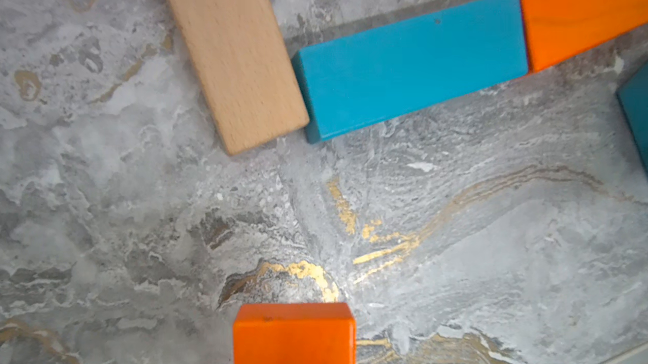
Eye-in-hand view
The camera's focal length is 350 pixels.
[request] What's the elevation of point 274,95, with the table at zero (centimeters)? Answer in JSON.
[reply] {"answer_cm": 2}
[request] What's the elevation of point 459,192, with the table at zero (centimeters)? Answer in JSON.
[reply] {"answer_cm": 0}
